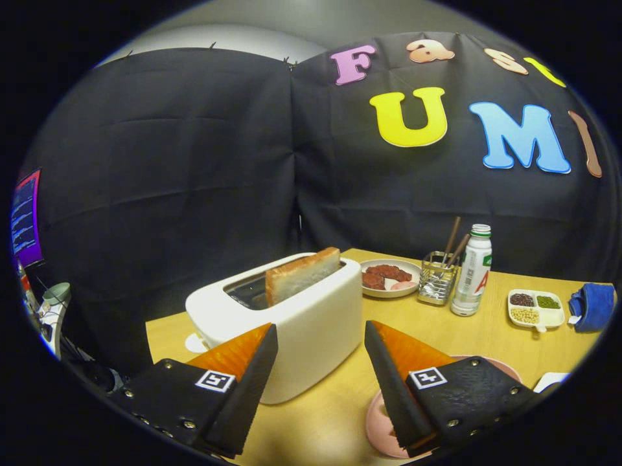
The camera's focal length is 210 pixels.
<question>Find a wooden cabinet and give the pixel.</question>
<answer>not in this picture</answer>
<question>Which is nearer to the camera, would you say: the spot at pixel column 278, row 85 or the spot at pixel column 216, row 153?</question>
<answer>the spot at pixel column 216, row 153</answer>
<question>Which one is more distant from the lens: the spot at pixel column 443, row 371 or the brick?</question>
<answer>not found</answer>
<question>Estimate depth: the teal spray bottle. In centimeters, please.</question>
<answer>not in the image</answer>
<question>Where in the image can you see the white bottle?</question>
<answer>column 472, row 270</answer>
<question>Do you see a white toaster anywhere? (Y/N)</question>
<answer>Y</answer>
